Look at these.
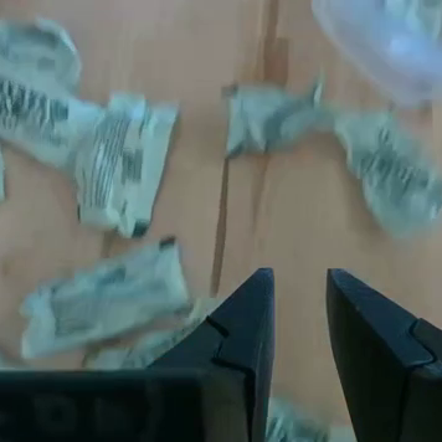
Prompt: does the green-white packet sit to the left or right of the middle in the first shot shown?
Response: Left

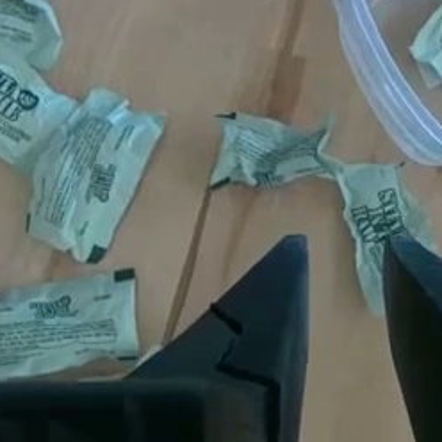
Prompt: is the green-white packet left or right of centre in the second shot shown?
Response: Left

